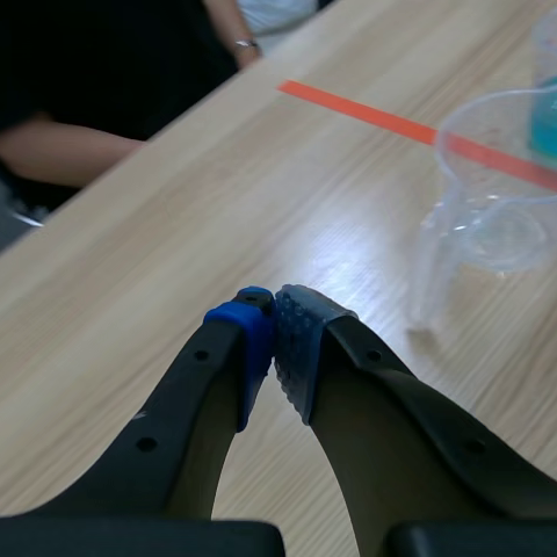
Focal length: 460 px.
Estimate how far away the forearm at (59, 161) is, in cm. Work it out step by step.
Real size ≈ 8.1 cm
Edges: (54, 184), (68, 125)
Size in pixels = sqrt((68 - 54)^2 + (184 - 125)^2) = 61 px
Depth = focal length * real size / size in pixels = 460 * 8.1 / 61 = 61.1 cm
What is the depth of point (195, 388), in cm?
6.7
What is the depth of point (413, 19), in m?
0.519
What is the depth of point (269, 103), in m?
0.489
